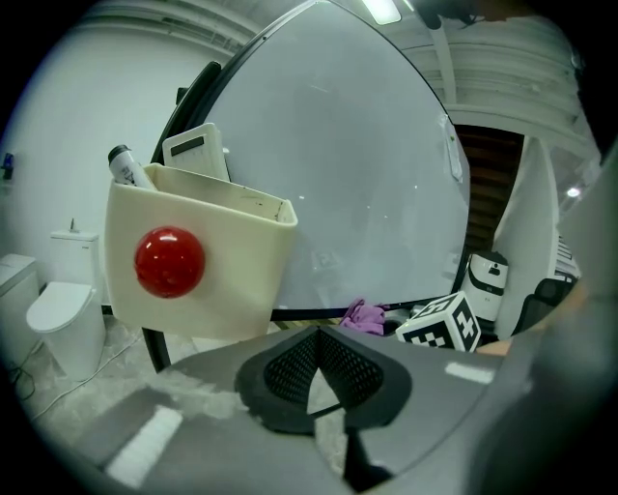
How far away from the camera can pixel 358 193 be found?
0.259 metres

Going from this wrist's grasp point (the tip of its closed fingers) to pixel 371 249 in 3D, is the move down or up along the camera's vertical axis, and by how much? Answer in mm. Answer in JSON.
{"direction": "up", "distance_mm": 58}

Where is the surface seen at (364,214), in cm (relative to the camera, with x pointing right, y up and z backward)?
(9.9, 7.6, -27.8)

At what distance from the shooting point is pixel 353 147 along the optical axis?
0.738ft

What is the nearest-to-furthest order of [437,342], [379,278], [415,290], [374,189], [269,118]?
[437,342], [269,118], [374,189], [379,278], [415,290]

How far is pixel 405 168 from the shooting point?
0.940ft

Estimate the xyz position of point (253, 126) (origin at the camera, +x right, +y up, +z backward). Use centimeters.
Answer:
(-8.5, 17.5, -15.7)

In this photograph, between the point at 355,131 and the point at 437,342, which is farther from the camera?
the point at 355,131

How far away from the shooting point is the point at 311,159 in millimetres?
207

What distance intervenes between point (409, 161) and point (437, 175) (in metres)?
0.198

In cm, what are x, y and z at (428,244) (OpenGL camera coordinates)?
(37.2, 2.6, -41.0)

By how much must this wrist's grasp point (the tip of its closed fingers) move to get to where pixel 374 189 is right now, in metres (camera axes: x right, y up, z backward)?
(0.112, 0.178, -0.160)

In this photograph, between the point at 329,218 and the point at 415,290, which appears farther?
the point at 415,290

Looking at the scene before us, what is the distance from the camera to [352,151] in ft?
0.744

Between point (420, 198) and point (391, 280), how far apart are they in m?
0.241

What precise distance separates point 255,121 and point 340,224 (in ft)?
0.705

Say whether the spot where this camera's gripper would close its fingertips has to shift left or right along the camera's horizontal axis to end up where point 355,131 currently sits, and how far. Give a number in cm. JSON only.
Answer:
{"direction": "right", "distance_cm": 6.6}

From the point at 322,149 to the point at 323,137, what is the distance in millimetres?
21

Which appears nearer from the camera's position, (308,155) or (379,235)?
(308,155)

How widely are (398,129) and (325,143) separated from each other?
0.703 feet

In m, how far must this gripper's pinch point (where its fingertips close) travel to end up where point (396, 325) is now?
0.206

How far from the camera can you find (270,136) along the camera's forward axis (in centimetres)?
17.4

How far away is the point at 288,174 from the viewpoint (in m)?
0.204

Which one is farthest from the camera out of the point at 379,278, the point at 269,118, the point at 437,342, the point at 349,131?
the point at 379,278

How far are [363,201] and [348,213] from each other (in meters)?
0.042

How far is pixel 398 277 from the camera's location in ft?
1.245

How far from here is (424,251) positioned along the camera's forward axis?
40.9 centimetres
